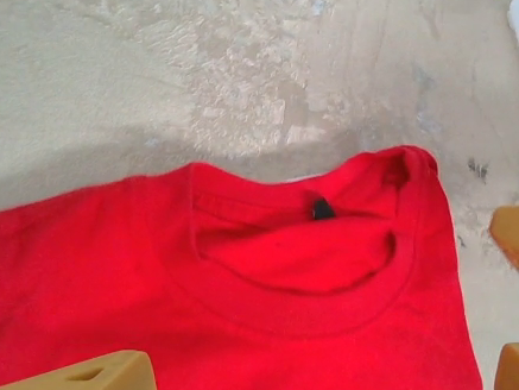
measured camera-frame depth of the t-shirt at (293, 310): 0.216 meters.
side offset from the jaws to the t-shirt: Left 0.012 meters.
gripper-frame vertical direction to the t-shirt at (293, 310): Down.
